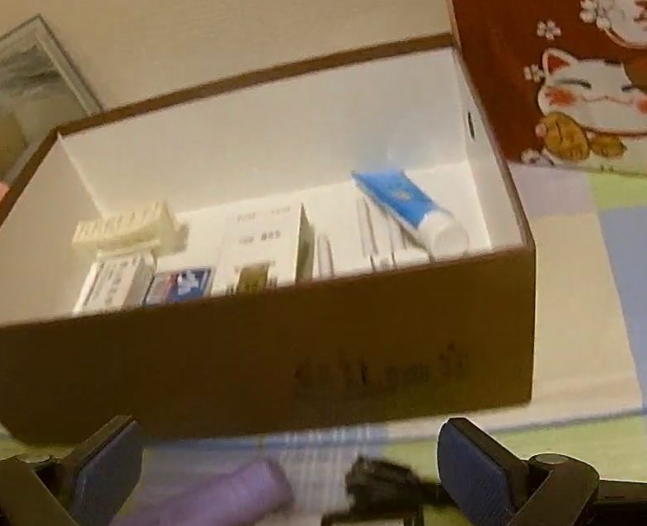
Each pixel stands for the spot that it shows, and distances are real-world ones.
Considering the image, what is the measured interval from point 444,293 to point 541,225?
20.0cm

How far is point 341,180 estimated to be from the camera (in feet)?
1.712

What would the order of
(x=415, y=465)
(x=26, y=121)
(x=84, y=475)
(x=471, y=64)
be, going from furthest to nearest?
(x=26, y=121) > (x=471, y=64) > (x=415, y=465) > (x=84, y=475)

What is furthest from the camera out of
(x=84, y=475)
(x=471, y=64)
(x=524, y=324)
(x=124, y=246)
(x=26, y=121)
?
(x=26, y=121)

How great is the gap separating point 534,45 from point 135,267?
0.345 metres

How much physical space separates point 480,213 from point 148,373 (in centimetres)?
26.9

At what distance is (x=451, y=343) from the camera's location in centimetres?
29.0

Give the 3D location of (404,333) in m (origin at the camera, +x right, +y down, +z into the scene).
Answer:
(0.038, 0.033, 0.286)

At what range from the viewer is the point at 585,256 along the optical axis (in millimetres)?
399

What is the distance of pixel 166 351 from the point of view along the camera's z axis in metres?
0.301

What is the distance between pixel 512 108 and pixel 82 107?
501 millimetres

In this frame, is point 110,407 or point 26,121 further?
point 26,121

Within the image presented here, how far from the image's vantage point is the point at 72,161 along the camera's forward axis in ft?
1.680

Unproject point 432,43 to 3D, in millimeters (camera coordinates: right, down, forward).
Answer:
(82, -164, 436)

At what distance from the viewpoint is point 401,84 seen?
1.507 feet

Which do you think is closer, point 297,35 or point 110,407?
point 110,407

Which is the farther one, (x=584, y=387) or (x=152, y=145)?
(x=152, y=145)

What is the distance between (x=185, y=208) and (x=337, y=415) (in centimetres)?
28.4

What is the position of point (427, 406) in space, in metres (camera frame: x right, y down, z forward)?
(0.057, 0.078, 0.329)

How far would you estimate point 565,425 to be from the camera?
1.024 feet

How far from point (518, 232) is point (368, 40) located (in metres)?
0.453

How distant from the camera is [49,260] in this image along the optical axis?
0.461 metres

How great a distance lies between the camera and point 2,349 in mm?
309
